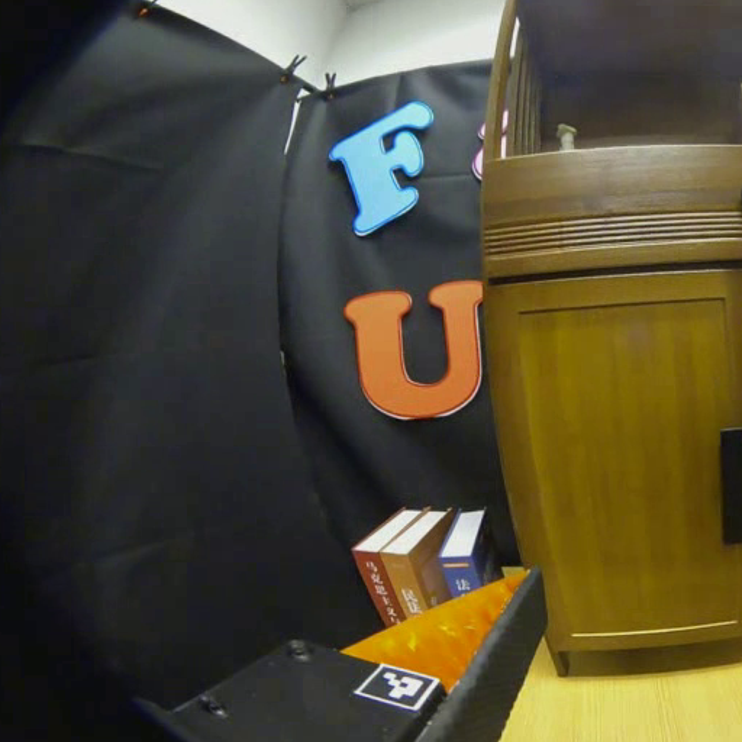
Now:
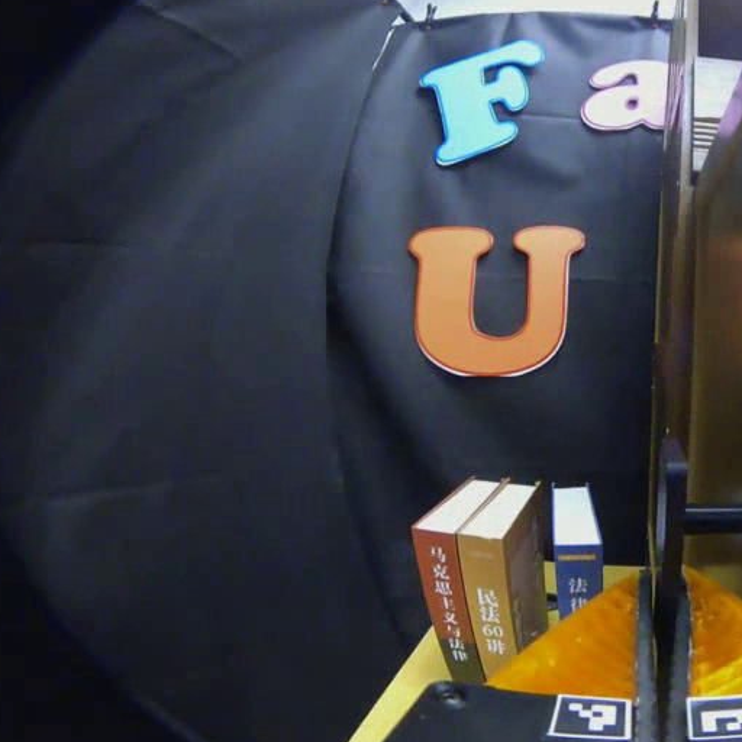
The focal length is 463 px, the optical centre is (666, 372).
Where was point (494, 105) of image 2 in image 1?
[395, 172]
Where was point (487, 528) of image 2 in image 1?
[400, 546]
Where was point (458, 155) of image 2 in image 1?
[371, 225]
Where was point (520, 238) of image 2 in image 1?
[434, 295]
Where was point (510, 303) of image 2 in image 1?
[434, 353]
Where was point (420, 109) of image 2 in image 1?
[334, 182]
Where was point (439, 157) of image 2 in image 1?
[356, 228]
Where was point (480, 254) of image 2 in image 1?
[403, 313]
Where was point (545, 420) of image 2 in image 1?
[478, 451]
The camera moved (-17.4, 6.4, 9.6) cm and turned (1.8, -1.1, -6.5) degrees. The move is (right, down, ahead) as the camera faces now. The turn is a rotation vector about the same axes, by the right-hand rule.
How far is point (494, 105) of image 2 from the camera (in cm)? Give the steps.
In image 1: (395, 172)
Lens distortion: too large to triangulate
Depth by eye ≈ 70.8 cm
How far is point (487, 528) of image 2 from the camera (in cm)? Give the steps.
In image 1: (400, 546)
Lens distortion: too large to triangulate
Depth by eye ≈ 32.3 cm
